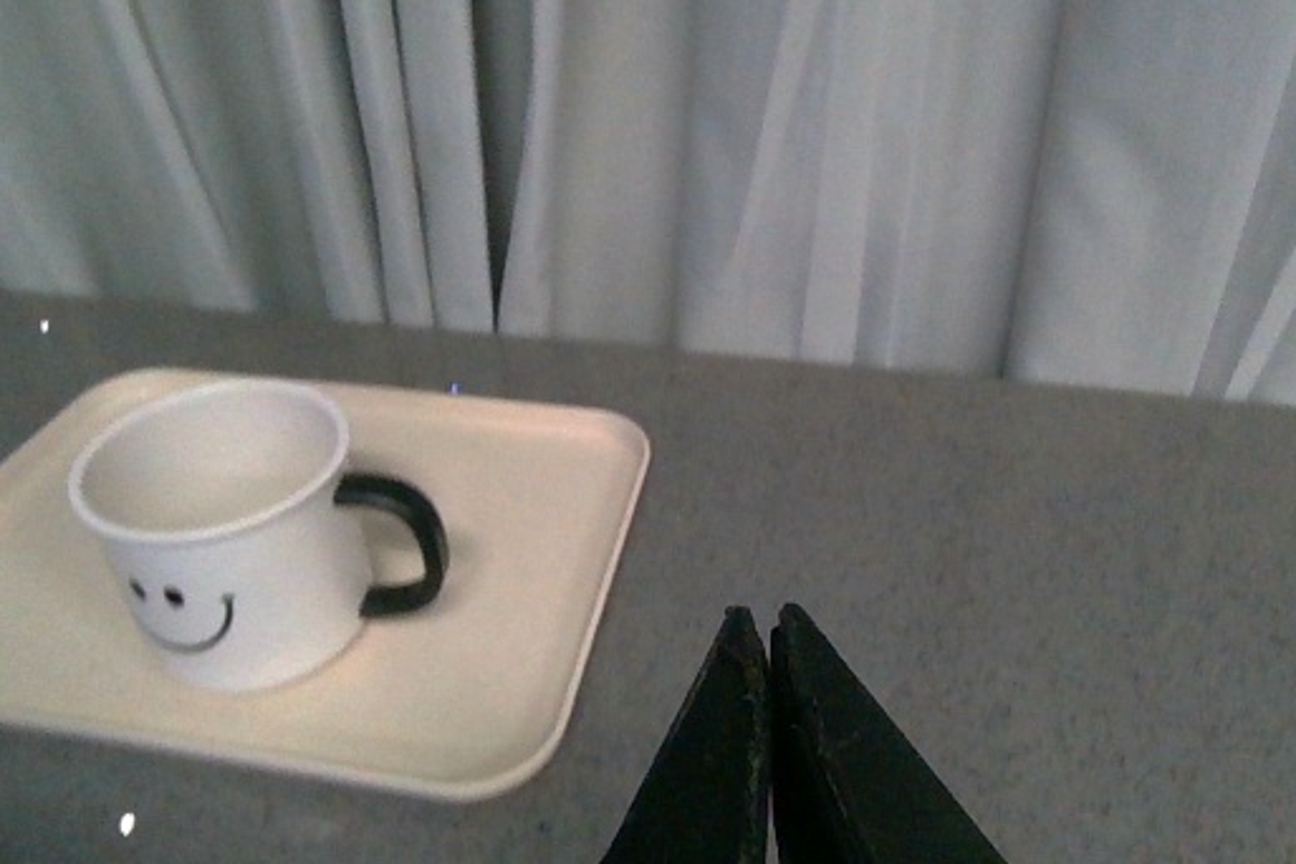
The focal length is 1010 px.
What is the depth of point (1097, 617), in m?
0.402
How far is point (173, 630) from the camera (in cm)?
34.1
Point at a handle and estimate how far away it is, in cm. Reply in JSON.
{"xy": [385, 493], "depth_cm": 35.2}
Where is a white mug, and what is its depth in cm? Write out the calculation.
Position in the image: (216, 488)
Endpoints: (182, 393), (337, 653)
Size in pixels = sqrt((337 - 182)**2 + (653 - 393)**2) = 303 px
Actual size ~ 11.4 cm
Depth = focal length * actual size / size in pixels = 1010 * 11.4 / 303 = 38.0 cm
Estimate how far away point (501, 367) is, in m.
0.565
